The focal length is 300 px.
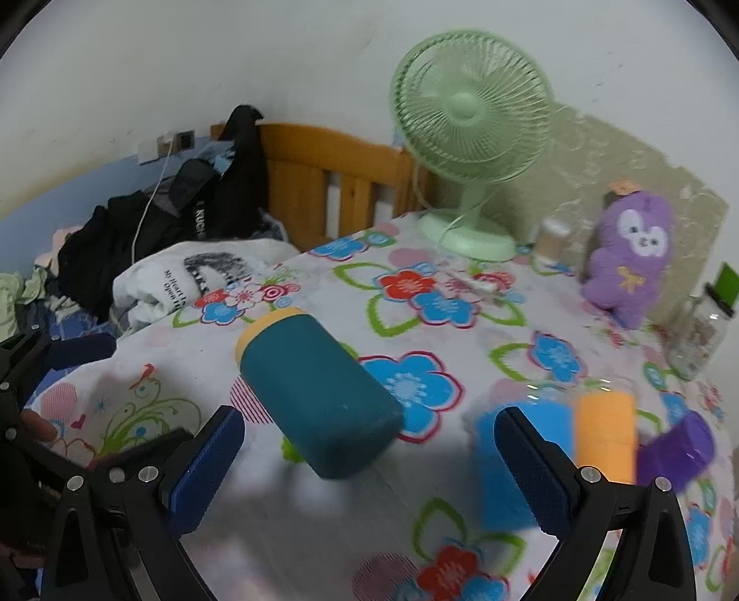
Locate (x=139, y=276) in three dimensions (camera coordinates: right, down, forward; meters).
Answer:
(-0.394, -0.049, 0.409)

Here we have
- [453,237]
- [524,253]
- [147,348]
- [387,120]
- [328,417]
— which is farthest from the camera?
[387,120]

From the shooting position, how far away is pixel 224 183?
730 mm

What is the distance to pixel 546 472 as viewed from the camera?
66mm

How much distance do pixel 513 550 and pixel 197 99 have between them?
1.491 meters

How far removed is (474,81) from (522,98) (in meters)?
0.060

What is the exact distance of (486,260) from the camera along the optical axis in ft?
1.429

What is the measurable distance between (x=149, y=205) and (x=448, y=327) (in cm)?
98.1

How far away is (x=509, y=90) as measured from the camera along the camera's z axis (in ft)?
0.878

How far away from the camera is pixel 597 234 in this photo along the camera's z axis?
39.8 cm

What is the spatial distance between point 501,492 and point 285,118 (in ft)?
3.204

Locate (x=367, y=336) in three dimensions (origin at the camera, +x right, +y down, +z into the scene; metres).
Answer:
(-0.002, 0.033, 0.274)

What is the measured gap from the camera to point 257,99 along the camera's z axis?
0.806m

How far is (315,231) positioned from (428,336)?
2.143 ft

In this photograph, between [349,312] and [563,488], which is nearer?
[563,488]

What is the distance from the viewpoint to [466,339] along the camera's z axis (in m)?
0.284

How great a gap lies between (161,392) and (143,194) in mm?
1008

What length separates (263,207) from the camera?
0.922 meters

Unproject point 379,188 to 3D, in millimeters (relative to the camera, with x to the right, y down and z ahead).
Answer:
(22, -262, 675)

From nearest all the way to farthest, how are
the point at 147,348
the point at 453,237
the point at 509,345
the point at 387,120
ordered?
the point at 147,348
the point at 509,345
the point at 453,237
the point at 387,120

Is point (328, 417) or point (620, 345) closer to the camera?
point (328, 417)

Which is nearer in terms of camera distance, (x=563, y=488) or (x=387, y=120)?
(x=563, y=488)

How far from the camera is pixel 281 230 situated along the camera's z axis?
2.966 feet
